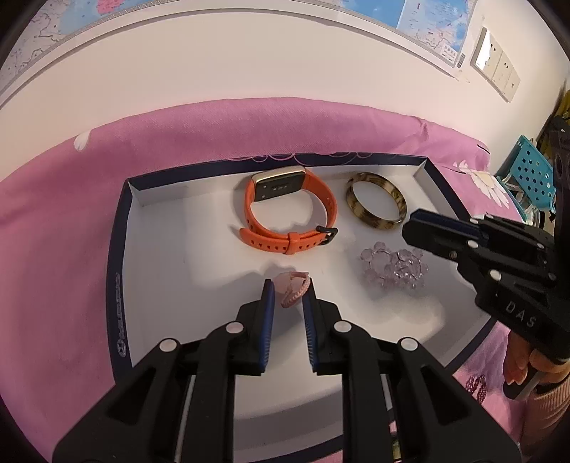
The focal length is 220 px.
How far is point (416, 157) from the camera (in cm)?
20.1
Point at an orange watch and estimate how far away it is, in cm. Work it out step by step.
Pixel: (278, 182)
Opposite edges: (244, 210), (337, 210)
Size in the image = 337 - 244 = 93 px
Actual size ~ 6.4 cm
Distance from the camera = focal length * actual size / size in the image = 220 * 6.4 / 93 = 15.1 cm
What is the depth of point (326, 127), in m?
0.219
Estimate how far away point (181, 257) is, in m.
0.130
